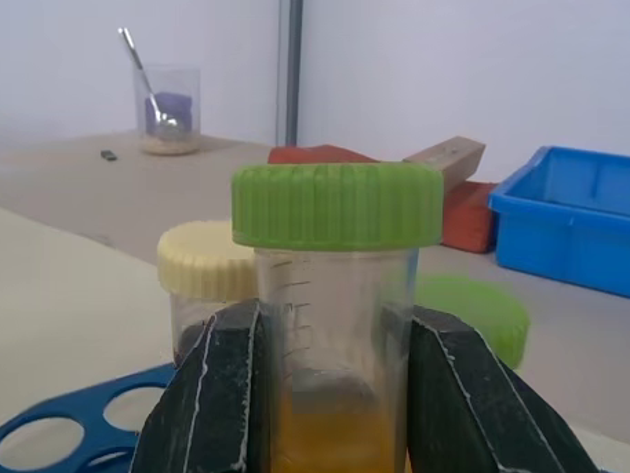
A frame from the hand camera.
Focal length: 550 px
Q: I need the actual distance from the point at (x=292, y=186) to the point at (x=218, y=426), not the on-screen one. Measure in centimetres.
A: Roughly 3 centimeters
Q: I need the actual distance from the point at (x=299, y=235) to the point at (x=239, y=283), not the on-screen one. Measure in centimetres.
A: Roughly 7 centimeters
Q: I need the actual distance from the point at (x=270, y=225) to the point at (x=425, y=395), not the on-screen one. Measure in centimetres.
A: Roughly 3 centimeters
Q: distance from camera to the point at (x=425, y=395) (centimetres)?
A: Roughly 8 centimeters
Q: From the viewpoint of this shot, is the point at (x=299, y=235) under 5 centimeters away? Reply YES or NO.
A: NO
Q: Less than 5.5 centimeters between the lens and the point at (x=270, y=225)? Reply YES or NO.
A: NO
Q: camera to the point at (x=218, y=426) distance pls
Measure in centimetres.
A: Roughly 6 centimeters
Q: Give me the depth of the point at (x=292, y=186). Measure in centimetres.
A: Roughly 7 centimeters
